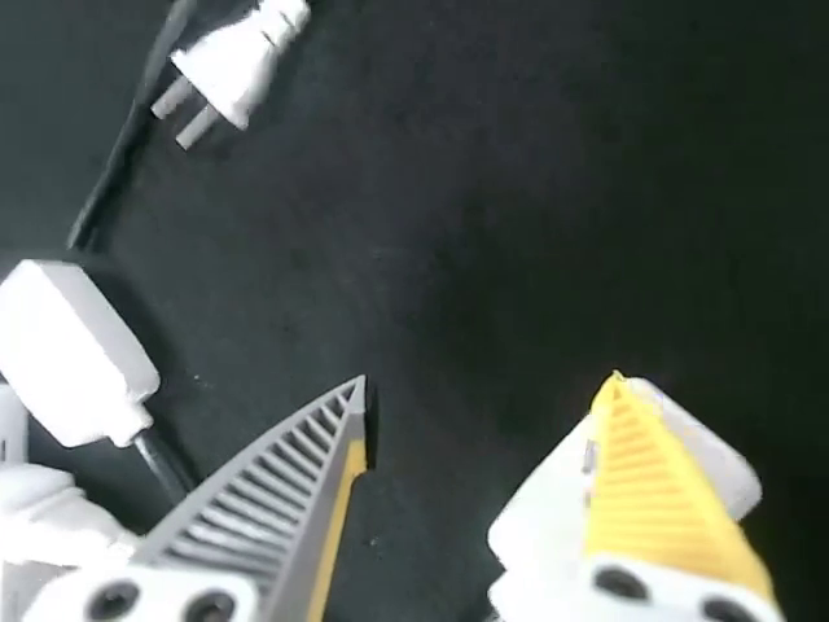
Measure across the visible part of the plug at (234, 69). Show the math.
True size ~ 2.2 cm
Opposite edges: (193, 46), (267, 87)
Size in pixels = sqrt((267 - 193)**2 + (87 - 46)**2) = 85 px
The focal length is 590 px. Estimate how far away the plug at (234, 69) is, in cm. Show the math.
Depth = focal length * true size / size in pixels = 590 * 2.2 / 85 = 15.3 cm
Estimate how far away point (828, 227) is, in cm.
13.0
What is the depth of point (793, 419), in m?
0.130
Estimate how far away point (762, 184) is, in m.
0.134
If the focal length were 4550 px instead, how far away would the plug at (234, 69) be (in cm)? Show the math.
Depth = focal length * true size / size in pixels = 4550 * 2.2 / 85 = 117.8 cm
